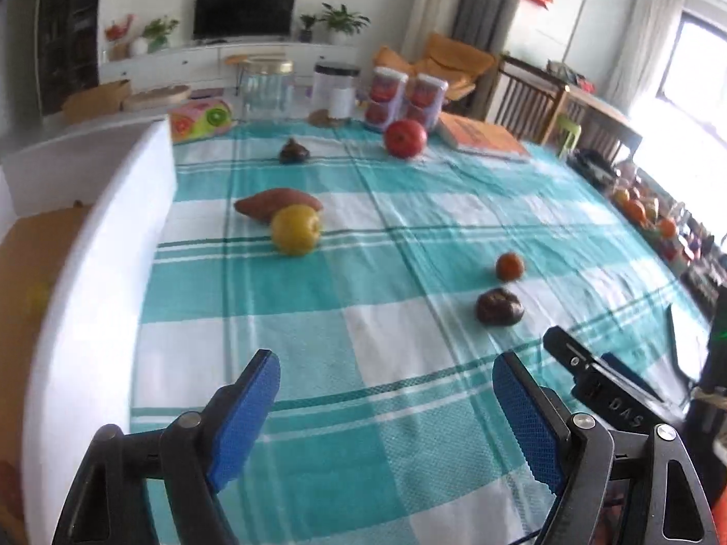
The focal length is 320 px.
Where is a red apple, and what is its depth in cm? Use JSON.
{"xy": [405, 138], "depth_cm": 46.7}
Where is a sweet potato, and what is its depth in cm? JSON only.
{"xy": [277, 203], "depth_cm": 30.3}
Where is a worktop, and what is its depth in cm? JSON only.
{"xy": [368, 247], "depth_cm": 32.6}
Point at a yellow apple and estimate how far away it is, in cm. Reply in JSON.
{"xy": [295, 229], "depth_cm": 27.5}
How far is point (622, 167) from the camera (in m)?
0.993
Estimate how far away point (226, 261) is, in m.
0.274
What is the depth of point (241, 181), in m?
0.369
